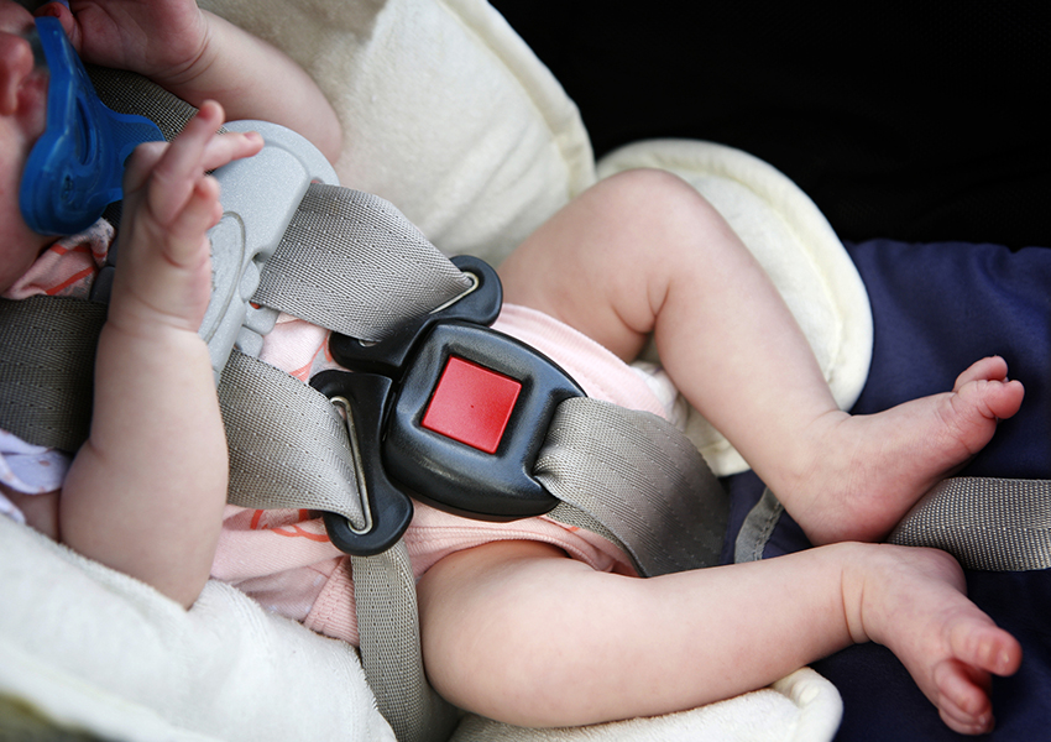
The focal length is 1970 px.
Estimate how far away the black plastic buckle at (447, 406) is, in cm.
64.0
